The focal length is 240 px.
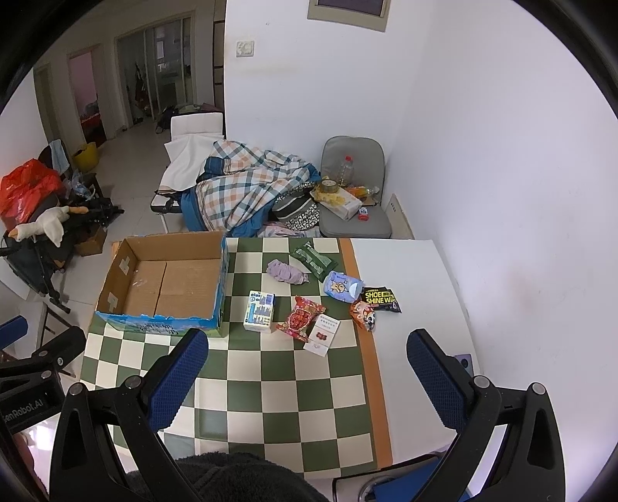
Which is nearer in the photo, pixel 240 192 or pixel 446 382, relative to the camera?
pixel 446 382

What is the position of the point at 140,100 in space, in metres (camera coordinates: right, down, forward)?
(-3.415, -3.322, 3.121)

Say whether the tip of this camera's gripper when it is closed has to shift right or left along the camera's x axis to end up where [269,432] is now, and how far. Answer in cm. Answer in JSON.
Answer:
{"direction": "left", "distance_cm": 8.3}

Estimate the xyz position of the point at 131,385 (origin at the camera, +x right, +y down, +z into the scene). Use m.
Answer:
(-0.065, 0.046, 0.062)

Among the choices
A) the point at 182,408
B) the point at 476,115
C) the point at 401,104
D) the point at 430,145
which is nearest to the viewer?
the point at 182,408

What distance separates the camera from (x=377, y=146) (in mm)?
1264

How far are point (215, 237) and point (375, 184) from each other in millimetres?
1107

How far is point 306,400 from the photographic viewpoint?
0.486 meters

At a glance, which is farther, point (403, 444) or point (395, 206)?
point (395, 206)

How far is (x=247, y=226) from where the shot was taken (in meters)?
1.242

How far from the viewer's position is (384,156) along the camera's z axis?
4.389ft

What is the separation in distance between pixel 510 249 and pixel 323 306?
1.881 ft

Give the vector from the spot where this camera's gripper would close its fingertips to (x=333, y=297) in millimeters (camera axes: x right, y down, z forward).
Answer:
(73, 58, 514)

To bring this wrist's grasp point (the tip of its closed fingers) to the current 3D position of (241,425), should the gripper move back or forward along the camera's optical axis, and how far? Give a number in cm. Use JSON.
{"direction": "forward", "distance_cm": 30.1}

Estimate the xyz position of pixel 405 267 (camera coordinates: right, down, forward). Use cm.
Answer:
(33.2, 1.5, 75.6)

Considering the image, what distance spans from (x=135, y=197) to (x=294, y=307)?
2.301m

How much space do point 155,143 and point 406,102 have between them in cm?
336.7

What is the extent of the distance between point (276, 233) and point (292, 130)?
2.008 ft

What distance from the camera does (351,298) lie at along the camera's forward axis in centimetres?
63.4

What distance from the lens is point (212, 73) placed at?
2705 millimetres

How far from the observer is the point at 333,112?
1.137 metres

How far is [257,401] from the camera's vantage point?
47.1 centimetres

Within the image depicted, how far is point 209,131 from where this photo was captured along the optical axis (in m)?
1.303

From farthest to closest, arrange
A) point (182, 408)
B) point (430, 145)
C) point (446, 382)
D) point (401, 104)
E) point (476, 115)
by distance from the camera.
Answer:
point (401, 104) > point (430, 145) > point (476, 115) > point (182, 408) > point (446, 382)

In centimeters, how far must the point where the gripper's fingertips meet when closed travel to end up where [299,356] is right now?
46.3

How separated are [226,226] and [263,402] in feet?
3.230

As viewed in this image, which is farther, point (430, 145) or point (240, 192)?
point (240, 192)
